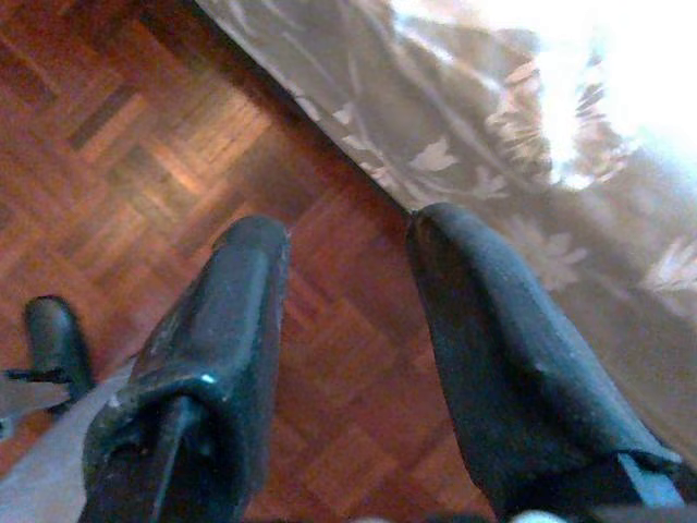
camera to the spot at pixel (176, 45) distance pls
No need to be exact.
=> 64 cm
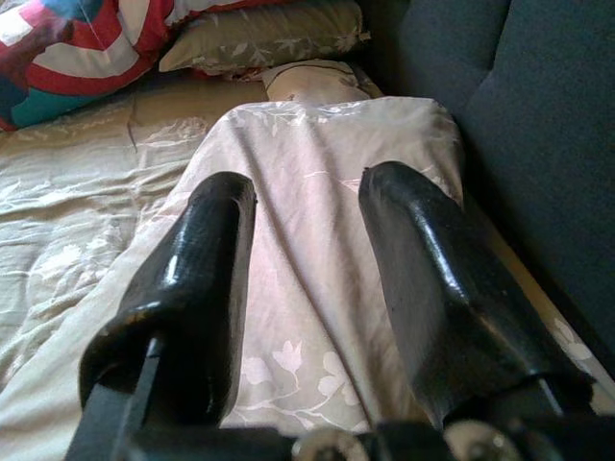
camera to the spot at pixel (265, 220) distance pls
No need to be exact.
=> 40 cm
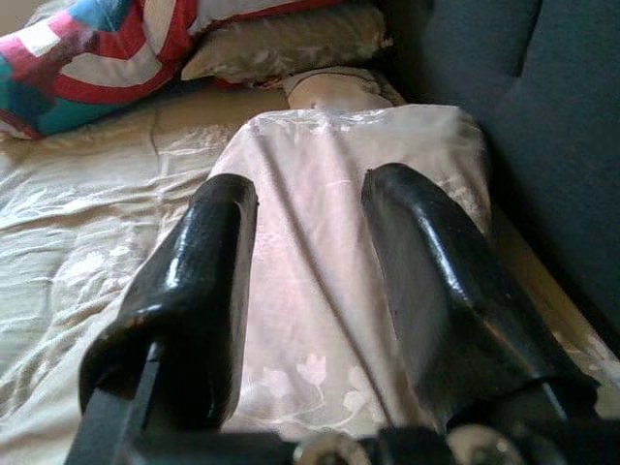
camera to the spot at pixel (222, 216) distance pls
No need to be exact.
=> 7 cm
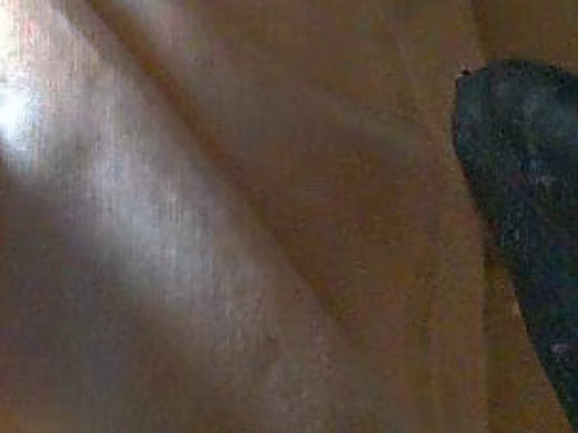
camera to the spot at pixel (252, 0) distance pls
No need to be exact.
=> 12 cm
